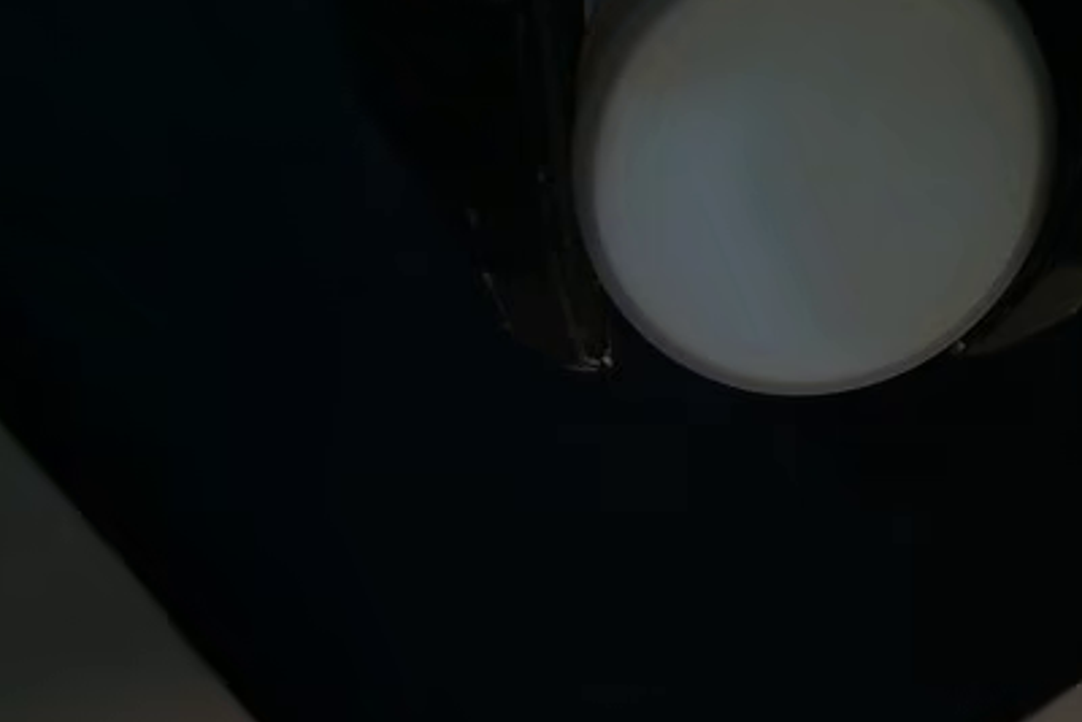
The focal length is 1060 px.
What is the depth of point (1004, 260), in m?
0.078
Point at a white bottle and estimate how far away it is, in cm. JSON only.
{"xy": [810, 155], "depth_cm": 7.4}
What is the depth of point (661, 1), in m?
0.069
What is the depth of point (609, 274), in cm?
7.9
